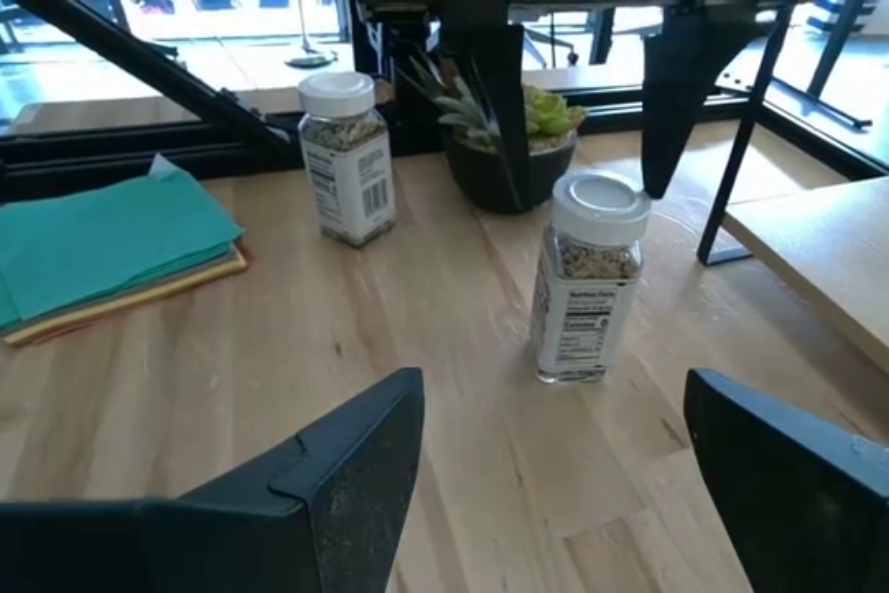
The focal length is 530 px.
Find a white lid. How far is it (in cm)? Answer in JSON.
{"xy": [338, 96], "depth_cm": 30.8}
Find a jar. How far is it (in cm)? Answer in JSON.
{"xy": [590, 262], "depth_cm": 23.8}
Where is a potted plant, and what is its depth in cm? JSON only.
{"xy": [553, 121], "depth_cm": 37.7}
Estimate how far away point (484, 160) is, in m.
0.37
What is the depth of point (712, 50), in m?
0.20
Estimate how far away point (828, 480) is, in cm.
6.5
